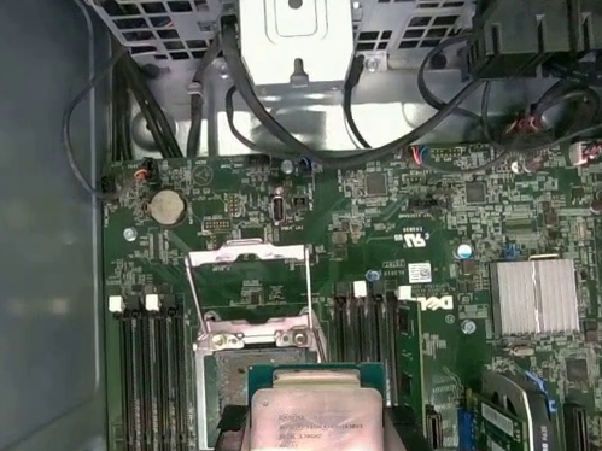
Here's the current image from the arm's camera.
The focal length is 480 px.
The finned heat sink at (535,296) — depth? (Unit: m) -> roughly 0.268 m
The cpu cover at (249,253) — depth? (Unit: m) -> roughly 0.275 m
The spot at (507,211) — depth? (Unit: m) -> roughly 0.283 m
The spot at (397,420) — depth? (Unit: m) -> roughly 0.143 m
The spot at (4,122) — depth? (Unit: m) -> roughly 0.190 m
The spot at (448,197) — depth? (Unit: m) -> roughly 0.282 m
